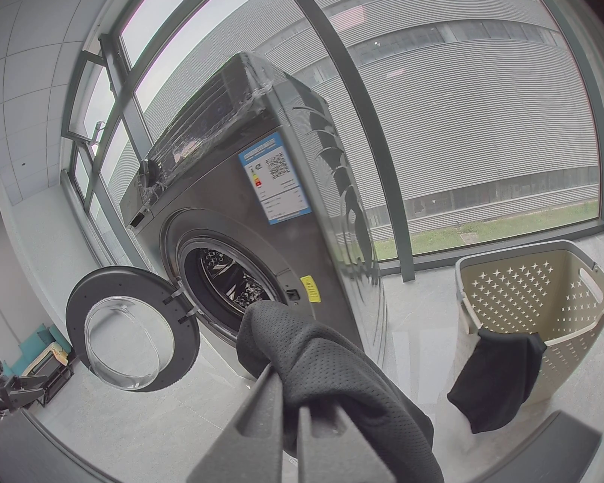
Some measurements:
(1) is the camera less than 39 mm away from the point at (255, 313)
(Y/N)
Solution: N
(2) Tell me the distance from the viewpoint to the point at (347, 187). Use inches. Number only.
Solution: 16.9
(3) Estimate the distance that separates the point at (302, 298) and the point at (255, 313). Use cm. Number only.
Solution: 24.9
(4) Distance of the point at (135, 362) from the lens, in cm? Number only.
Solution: 41.2
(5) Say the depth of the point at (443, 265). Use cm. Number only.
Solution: 88.8
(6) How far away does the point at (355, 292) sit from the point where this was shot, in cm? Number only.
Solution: 31.8
